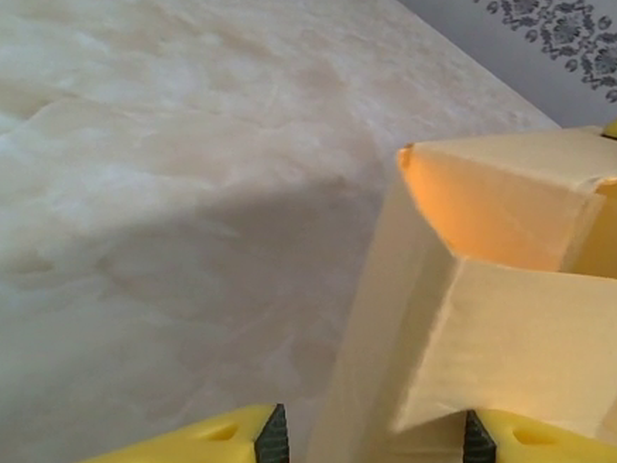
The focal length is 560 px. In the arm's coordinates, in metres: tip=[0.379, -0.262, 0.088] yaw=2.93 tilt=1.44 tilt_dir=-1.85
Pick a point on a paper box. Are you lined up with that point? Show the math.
Paper box: at (523, 340)
Where the gripper would land, going straight down: (376, 434)
Offset right in the image ≈ 0.011 m
Offset up in the image ≈ 0.004 m
Image right, in the arm's axes = (cos(yaw), sin(yaw)) = (cos(2.93), sin(2.93)) = (-0.978, 0.210)
Image up, in the arm's axes = (-sin(yaw), cos(yaw)) = (-0.210, -0.978)
Move = offset right × image right + offset up × image up = 0.011 × (-0.978, 0.210) + 0.004 × (-0.210, -0.978) = (-0.012, -0.002) m
New position = tip + move = (0.379, -0.262) + (-0.012, -0.002) = (0.367, -0.264) m
Distance to move = √((-0.012)² + (-0.002)²) = 0.012 m
Lined up (within 0.02 m)? 0.012 < 0.02, so yes
